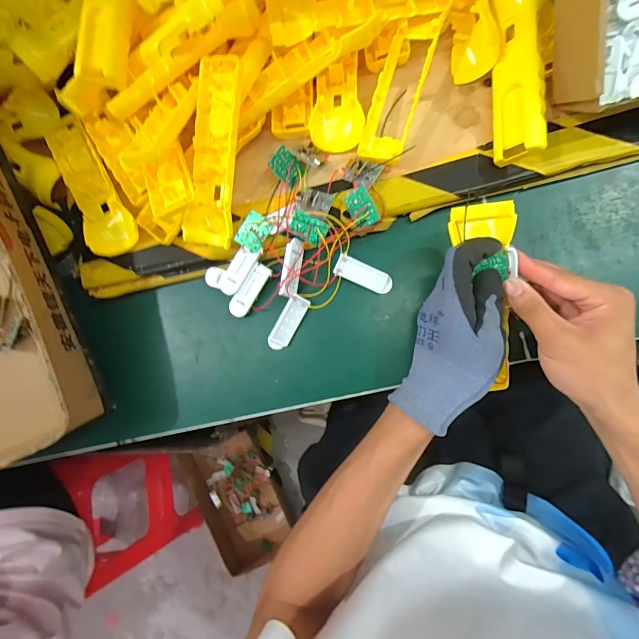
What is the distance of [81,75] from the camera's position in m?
0.32

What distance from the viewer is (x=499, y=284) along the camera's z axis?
0.931 feet

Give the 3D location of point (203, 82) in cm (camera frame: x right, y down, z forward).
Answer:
(-10.5, -21.5, 32.7)

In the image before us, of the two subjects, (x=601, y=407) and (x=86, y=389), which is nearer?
(x=601, y=407)

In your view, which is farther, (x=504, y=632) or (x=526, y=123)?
(x=526, y=123)

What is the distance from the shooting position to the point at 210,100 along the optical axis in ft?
1.10

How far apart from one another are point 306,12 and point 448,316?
299mm

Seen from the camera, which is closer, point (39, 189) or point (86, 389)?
point (86, 389)

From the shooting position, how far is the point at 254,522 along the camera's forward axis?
107.1 cm

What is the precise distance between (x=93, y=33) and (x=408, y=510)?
1.782 feet

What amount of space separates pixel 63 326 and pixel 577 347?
444 mm

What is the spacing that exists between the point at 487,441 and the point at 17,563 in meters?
0.71

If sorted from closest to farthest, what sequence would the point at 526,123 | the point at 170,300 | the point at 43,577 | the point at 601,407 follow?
the point at 601,407 < the point at 526,123 < the point at 170,300 < the point at 43,577

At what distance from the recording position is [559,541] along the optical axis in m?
0.36

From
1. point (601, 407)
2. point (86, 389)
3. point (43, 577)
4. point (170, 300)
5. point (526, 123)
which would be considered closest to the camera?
point (601, 407)

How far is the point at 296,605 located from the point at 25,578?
0.52m

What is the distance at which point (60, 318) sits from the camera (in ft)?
1.14

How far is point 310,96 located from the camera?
1.184 feet

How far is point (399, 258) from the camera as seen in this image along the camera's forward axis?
36.0cm

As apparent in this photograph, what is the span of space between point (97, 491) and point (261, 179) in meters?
1.23

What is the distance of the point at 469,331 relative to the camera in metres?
0.27

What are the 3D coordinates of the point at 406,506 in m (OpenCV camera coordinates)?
(0.093, 0.200, 0.385)

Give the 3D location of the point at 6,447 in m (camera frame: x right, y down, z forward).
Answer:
(-0.338, 0.138, 0.389)
